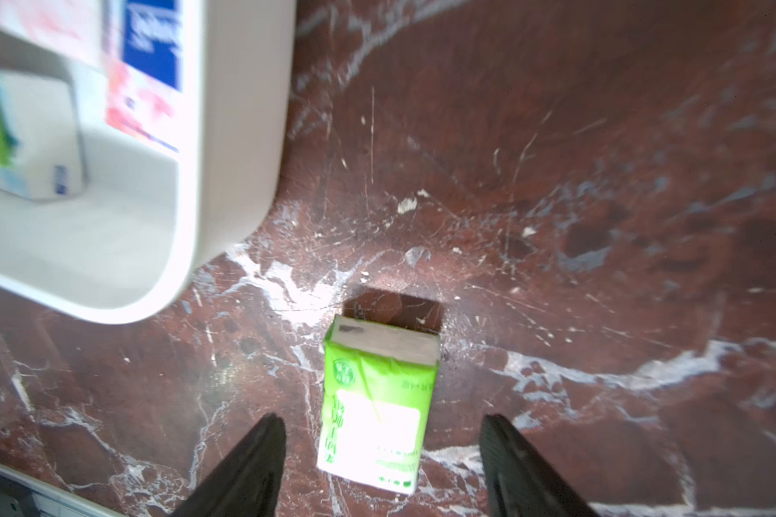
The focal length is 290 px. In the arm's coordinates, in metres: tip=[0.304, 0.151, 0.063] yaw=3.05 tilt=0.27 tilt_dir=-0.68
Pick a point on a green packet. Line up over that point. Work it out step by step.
Green packet: pixel (381, 360)
Going straight down, the gripper lands at: (400, 360)
Offset right in the picture ≈ -0.008 m
Offset up in the picture ≈ -0.001 m
Picture right, in the arm's axes = (cos(yaw), sin(yaw)) = (cos(3.05), sin(3.05)) = (-0.996, 0.091)
Picture up, in the arm's axes = (-sin(yaw), cos(yaw)) = (-0.091, -0.996)
Move = offset right × picture right + offset up × picture up = -0.008 × (-0.996, 0.091) + (-0.001) × (-0.091, -0.996) = (0.008, 0.000) m
Goal = tip + move = (0.304, 0.151) + (0.008, 0.000) = (0.312, 0.151) m
Length of the move = √(0.008² + 0.000²) = 0.008 m
Lined up to begin with (within 0.02 m)? 0.008 < 0.02, so yes
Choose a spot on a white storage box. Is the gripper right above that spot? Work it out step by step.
White storage box: pixel (100, 253)
Going straight down, the gripper lands at: (400, 360)
Offset right in the picture ≈ -0.125 m
Offset up in the picture ≈ 0.041 m
Picture right, in the arm's axes = (cos(yaw), sin(yaw)) = (cos(3.05), sin(3.05)) = (-0.996, 0.091)
Picture up, in the arm's axes = (-sin(yaw), cos(yaw)) = (-0.091, -0.996)
Move = offset right × picture right + offset up × picture up = -0.125 × (-0.996, 0.091) + 0.041 × (-0.091, -0.996) = (0.121, -0.052) m
Goal = tip + move = (0.304, 0.151) + (0.121, -0.052) = (0.425, 0.099) m
Length of the move = √(0.121² + (-0.052)²) = 0.132 m
Lined up (within 0.02 m)? 0.132 ≥ 0.02, so no
